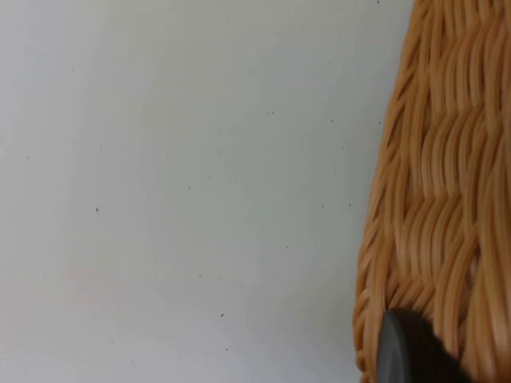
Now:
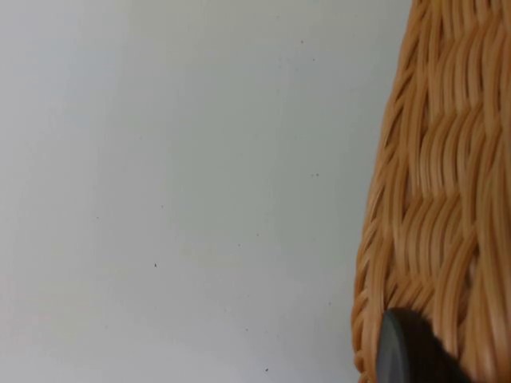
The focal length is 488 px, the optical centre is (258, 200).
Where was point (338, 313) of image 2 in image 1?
[293, 254]
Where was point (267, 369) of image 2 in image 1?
[220, 313]
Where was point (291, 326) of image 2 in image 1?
[245, 269]
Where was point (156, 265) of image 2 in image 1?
[95, 208]
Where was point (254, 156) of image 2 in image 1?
[200, 90]
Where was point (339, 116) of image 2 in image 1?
[293, 47]
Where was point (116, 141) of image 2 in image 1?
[41, 71]
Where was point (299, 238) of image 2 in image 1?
[252, 179]
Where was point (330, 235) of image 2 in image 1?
[284, 175]
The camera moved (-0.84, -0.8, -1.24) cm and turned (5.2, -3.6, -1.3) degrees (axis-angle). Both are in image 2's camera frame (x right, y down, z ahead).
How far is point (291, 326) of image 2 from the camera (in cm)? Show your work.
Same point in image 1: (245, 269)
Lens distortion: small
Without the rotation = (245, 269) rotated by (-5.2, 3.6, 1.3) degrees = (274, 315)
Shift in x = 274 - 291 = -17 px
Pixels from centre = 274 - 258 = 16 px
Depth = (focal length × move right - pixels from centre × move ahead) / shift = (488 × (-0.84) - 16 × (-1.24)) / (-17) = (-409.92 - (-19.84)) / (-17) = -390.08 / (-17) = 22.9 cm
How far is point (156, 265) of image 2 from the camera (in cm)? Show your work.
Same point in image 1: (95, 208)
Lens distortion: small
Without the rotation = (95, 208) rotated by (-5.2, 3.6, 1.3) degrees = (127, 249)
Shift in x = 127 - 156 = -29 px
Pixels from centre = 127 - 258 = -131 px
Depth = (focal length × move right - pixels from centre × move ahead) / shift = (488 × (-0.84) - (-131) × (-1.24)) / (-29) = (-409.92 - 162.44) / (-29) = -572.36 / (-29) = 19.7 cm
